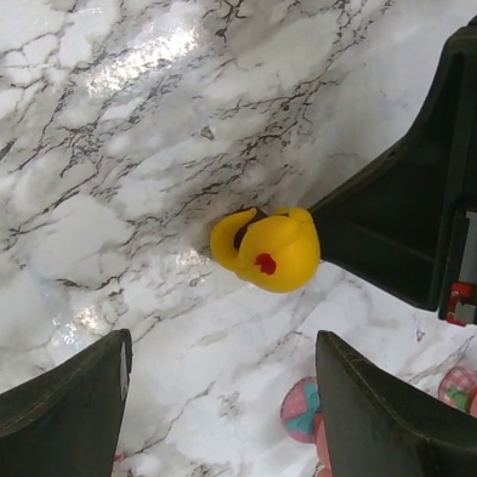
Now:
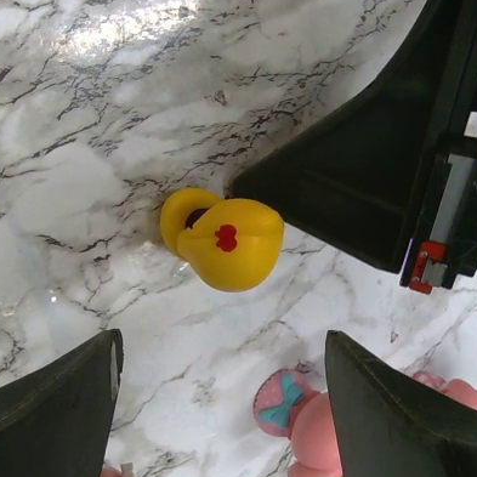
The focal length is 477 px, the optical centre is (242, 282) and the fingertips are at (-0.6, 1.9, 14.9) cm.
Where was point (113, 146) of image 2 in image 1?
[113, 192]
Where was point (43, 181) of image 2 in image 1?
[55, 232]
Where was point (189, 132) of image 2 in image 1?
[182, 169]
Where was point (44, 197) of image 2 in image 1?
[57, 245]
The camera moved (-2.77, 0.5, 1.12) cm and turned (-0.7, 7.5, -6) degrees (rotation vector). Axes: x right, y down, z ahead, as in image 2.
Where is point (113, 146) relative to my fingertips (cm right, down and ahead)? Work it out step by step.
Match in image 1: (113, 192)
Lens distortion: small
Corrected for the turn = (113, 192) rotated by (0.7, -7.5, 6) degrees = (54, 165)
Shift in x = 54 - 113 = -59 px
Pixels from centre = 54 - 242 = -188 px
Depth = (focal length × move right - pixels from centre × move ahead) / shift = (477 × (-2.77) - (-188) × 1.12) / (-59) = (-1321.29 - (-210.56)) / (-59) = -1110.73 / (-59) = 18.8 cm
Right of the camera = (x - centre x) × depth / focal length = (113 - 242) × 18.8 / 477 = -5.1 cm
Down from the camera = (y - centre y) × depth / focal length = (146 - 282) × 18.8 / 477 = -5.4 cm
From the fingertips = (right, down, depth) - fingertips = (-5.1, -5.4, 18.8) - (-0.6, 1.9, 14.9) = (-4.5, -7.3, 3.9) cm
Would the fingertips close on that exact spot? no
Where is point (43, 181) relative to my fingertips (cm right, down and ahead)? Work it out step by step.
Match in image 1: (55, 232)
Lens distortion: small
Corrected for the turn = (55, 232) rotated by (0.7, -7.5, 6) degrees = (-14, 199)
Shift in x = -14 - 43 = -57 px
Pixels from centre = -14 - 242 = -256 px
Depth = (focal length × move right - pixels from centre × move ahead) / shift = (477 × (-2.77) - (-256) × 1.12) / (-57) = (-1321.29 - (-286.72)) / (-57) = -1034.57 / (-57) = 18.2 cm
Right of the camera = (x - centre x) × depth / focal length = (43 - 242) × 18.2 / 477 = -7.6 cm
Down from the camera = (y - centre y) × depth / focal length = (181 - 282) × 18.2 / 477 = -3.9 cm
From the fingertips = (right, down, depth) - fingertips = (-7.6, -3.9, 18.2) - (-0.6, 1.9, 14.9) = (-7.0, -5.8, 3.3) cm
Would the fingertips close on that exact spot? no
